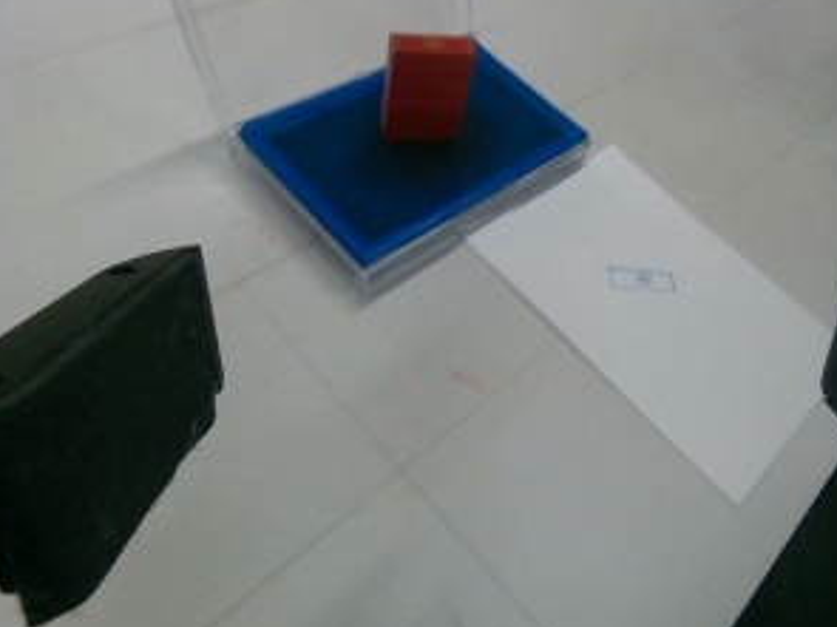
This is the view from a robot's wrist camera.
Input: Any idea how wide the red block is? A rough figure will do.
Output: 0.03 metres
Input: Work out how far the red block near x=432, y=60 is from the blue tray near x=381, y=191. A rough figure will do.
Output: 0.05 metres
